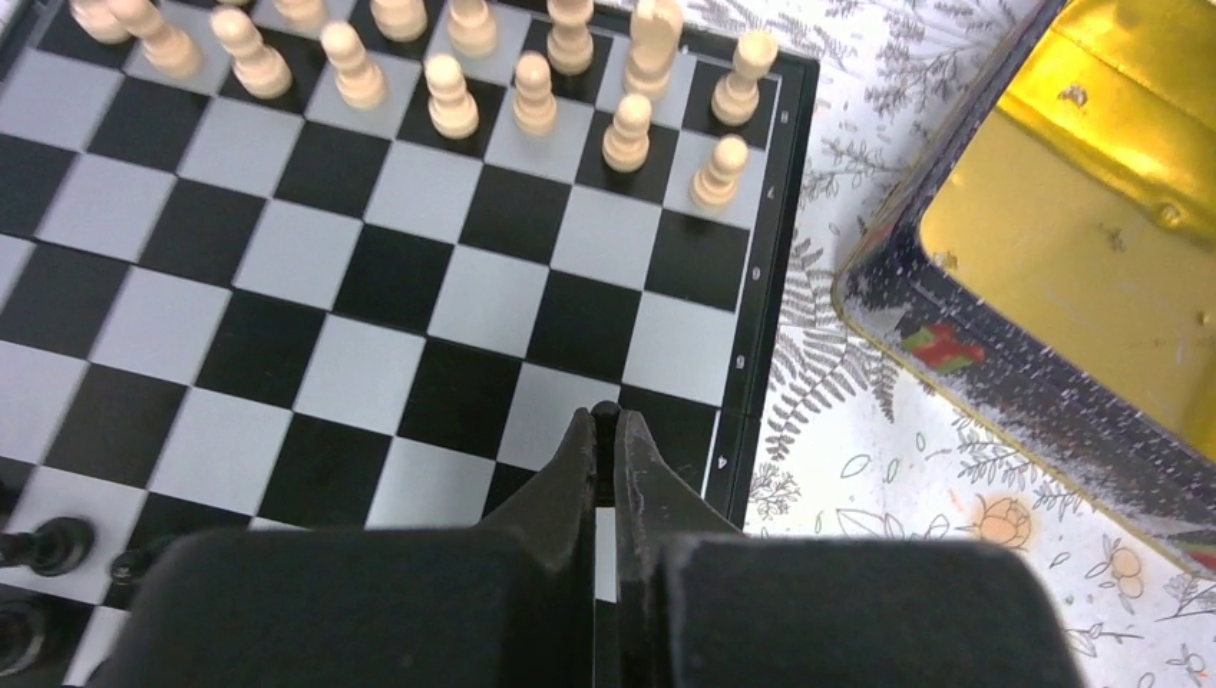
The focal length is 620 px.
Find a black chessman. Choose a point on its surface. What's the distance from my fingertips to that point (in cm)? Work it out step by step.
Where the fingertips would meet: at (610, 427), depth ≈ 14.9 cm
Black chessman: at (52, 548), depth ≈ 16.5 cm
Ahead = object depth - fingertip depth = 16.5 - 14.9 = 1.6 cm
Right of the fingertips ≈ -15.0 cm
Down from the fingertips ≈ 3.5 cm
Straight-line distance = √(ahead² + right² + down²) = √(1.6² + (-15.0)² + 3.5²) = 15.5 cm
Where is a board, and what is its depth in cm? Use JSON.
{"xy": [331, 297], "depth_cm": 19.6}
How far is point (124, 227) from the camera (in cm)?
19.6
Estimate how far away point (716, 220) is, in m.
0.214
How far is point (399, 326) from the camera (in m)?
0.195
